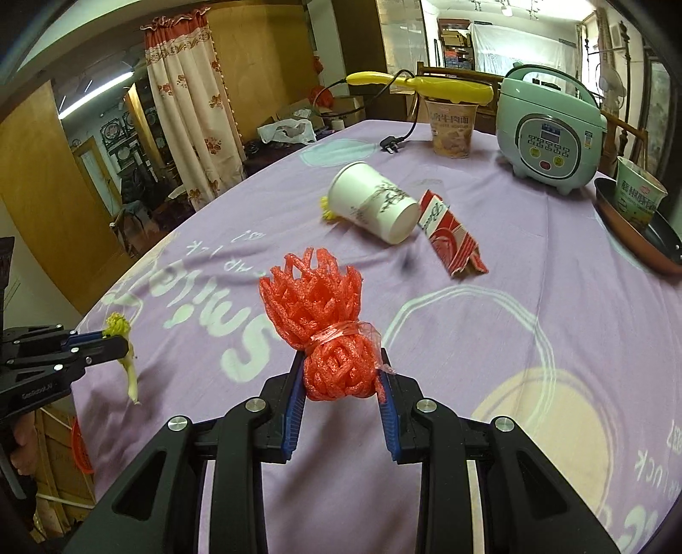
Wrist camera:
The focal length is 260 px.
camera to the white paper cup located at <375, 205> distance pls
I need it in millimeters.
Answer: 246
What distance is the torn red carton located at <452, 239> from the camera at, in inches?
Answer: 9.1
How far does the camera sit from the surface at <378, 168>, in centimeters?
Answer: 42.3
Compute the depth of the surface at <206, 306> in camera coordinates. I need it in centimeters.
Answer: 25.5
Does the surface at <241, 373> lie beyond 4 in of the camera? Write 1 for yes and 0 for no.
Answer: 1
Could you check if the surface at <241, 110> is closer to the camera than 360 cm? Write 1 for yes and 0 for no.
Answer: 1
